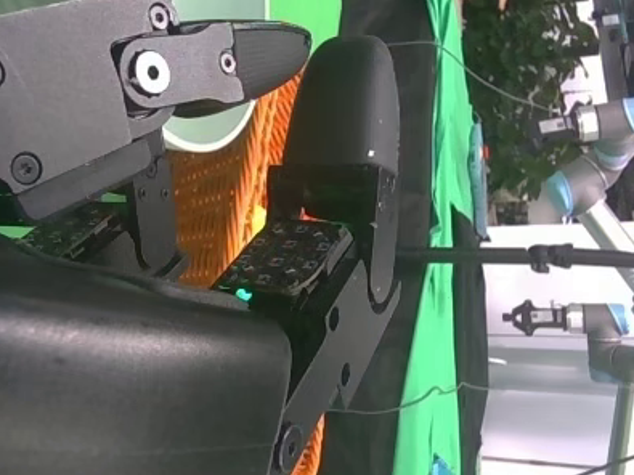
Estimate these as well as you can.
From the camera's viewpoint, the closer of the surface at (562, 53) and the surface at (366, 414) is the surface at (366, 414).
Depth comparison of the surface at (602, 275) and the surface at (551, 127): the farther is the surface at (602, 275).
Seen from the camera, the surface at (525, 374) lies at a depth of 1.69 m.
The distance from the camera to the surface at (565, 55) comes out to 4.37 m.
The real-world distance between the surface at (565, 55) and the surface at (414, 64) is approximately 3.72 m.
